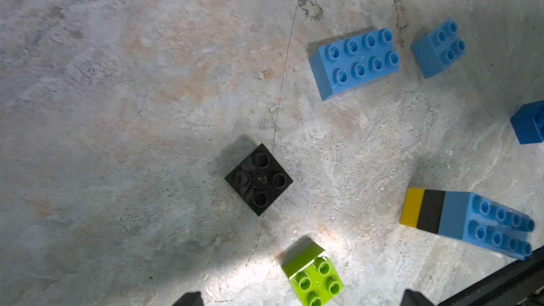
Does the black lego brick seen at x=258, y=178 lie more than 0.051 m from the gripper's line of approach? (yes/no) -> No.
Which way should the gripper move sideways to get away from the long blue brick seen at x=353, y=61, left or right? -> Left.
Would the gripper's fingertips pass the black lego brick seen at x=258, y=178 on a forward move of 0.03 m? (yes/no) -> No.
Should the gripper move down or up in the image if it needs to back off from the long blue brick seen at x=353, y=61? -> Down.
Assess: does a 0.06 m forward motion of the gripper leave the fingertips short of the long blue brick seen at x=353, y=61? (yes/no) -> Yes.
